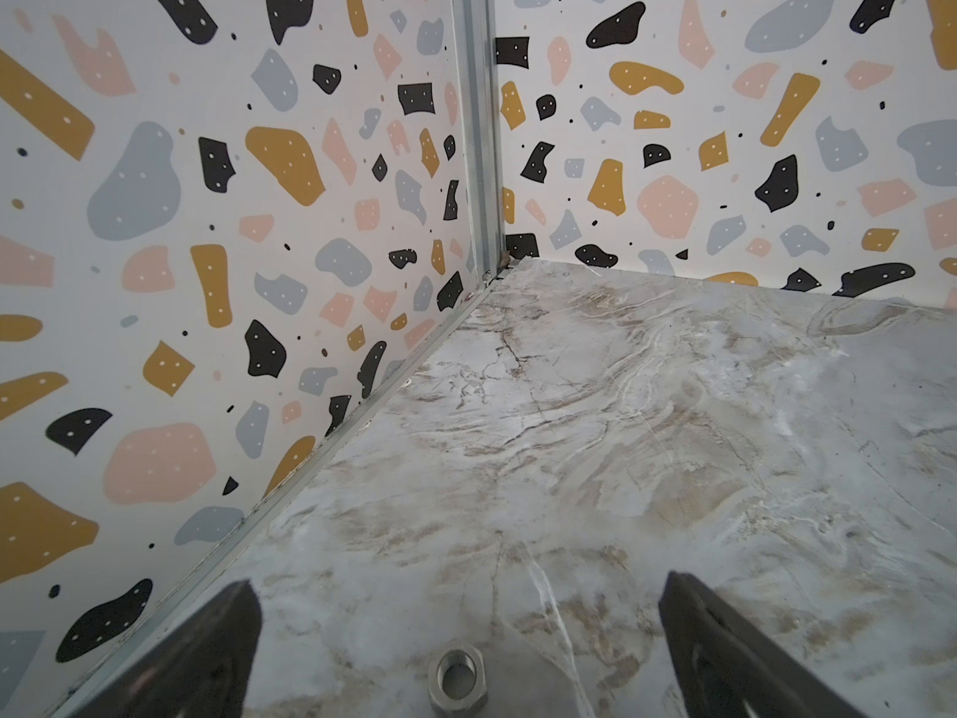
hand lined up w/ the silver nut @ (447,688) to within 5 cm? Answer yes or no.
No.

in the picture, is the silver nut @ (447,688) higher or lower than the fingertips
In the picture, the silver nut @ (447,688) appears lower than the fingertips.

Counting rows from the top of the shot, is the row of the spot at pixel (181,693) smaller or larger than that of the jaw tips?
The row number is larger for the spot at pixel (181,693).

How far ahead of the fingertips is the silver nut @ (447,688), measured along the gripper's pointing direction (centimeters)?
I'd say 3.6 cm.

